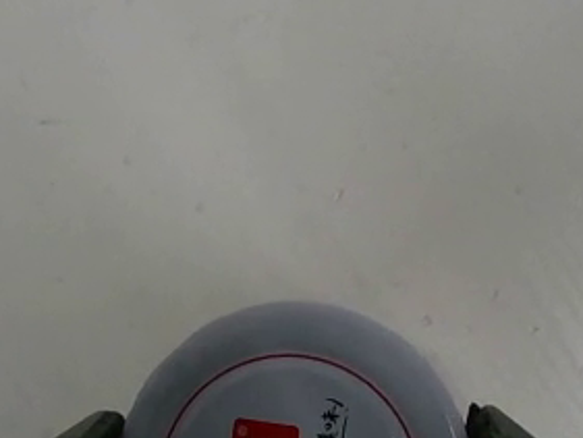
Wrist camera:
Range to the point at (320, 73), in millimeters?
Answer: 242 mm from the camera.
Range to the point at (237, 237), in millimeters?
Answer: 238 mm from the camera.
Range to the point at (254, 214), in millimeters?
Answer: 238 mm from the camera.
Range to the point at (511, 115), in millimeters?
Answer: 230 mm from the camera.
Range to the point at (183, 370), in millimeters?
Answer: 135 mm from the camera.
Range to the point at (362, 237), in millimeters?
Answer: 231 mm from the camera.
